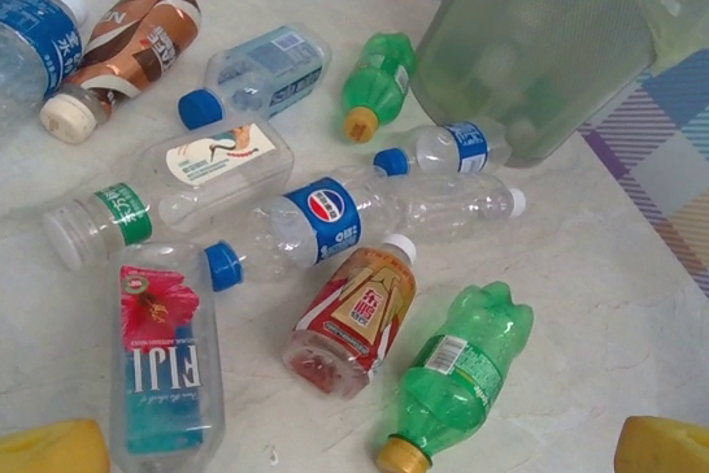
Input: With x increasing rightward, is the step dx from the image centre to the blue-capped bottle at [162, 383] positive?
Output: No.
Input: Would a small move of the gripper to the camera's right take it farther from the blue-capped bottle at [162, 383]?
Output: Yes.
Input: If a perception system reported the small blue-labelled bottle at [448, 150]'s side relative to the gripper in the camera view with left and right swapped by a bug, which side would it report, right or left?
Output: Left.
